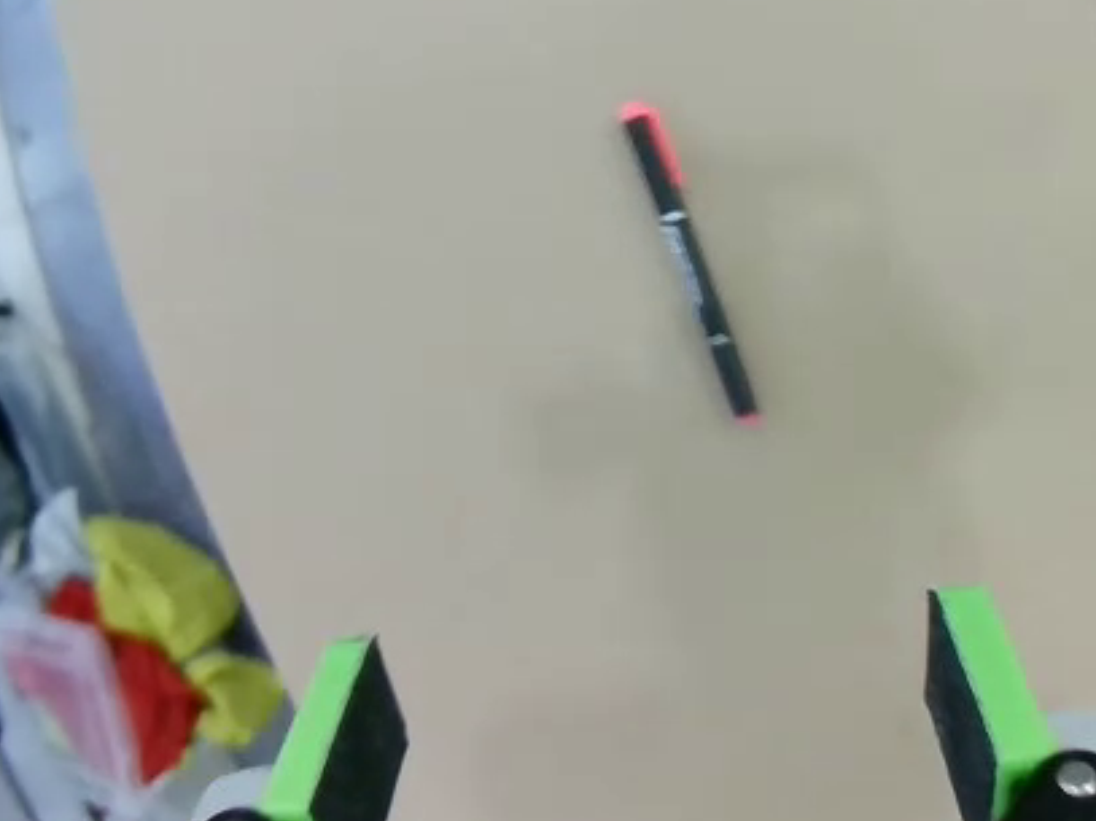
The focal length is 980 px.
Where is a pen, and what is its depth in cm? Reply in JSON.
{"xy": [642, 122], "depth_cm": 38.5}
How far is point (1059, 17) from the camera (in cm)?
36.2
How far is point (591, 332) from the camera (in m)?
0.406
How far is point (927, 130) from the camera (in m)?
0.376
